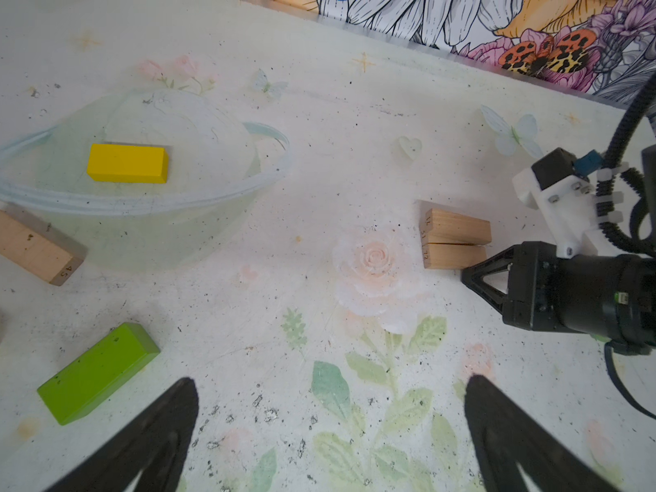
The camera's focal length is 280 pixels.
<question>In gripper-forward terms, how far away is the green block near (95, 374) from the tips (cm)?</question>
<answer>7.4</answer>
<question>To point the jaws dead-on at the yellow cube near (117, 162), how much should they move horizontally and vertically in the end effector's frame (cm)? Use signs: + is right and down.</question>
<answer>-19.6, -3.0</answer>
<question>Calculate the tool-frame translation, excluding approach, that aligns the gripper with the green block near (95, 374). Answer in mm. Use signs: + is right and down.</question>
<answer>-165, 81</answer>
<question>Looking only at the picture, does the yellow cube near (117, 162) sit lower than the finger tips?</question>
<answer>no</answer>
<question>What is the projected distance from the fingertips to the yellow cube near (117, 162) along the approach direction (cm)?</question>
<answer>19.9</answer>
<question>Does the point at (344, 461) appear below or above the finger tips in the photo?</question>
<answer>below</answer>
